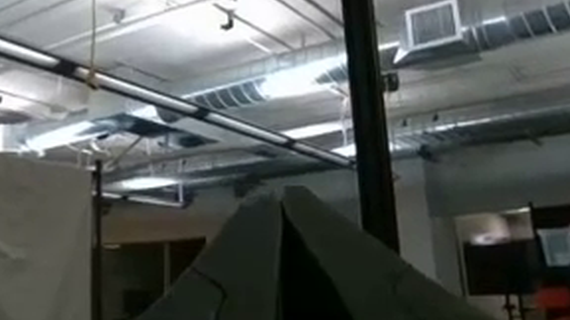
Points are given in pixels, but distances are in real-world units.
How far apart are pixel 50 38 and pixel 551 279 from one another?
10.166ft

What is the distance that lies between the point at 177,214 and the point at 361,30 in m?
4.182

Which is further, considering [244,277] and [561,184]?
[561,184]

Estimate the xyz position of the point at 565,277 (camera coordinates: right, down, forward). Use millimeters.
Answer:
(1187, 497, 2972)

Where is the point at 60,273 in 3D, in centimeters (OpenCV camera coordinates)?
(-102.9, 52.0, 289.0)

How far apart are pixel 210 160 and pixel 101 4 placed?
175.3 cm

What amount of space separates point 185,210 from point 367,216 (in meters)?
4.186

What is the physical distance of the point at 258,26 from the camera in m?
4.173

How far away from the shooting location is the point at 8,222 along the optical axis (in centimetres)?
268.1

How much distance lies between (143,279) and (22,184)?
2.118 m

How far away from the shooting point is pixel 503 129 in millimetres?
5028

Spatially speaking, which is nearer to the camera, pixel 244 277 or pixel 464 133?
pixel 244 277

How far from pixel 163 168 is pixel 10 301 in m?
2.514

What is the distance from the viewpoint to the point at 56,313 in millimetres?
2823

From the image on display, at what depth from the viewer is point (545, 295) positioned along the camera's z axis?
121.66 inches

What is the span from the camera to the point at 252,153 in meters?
5.137

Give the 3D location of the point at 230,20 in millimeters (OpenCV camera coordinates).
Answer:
(-348, -874, 3973)

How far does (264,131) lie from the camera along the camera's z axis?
5.036m

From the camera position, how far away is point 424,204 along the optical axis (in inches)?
203.27

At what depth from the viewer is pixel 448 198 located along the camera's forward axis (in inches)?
202.38
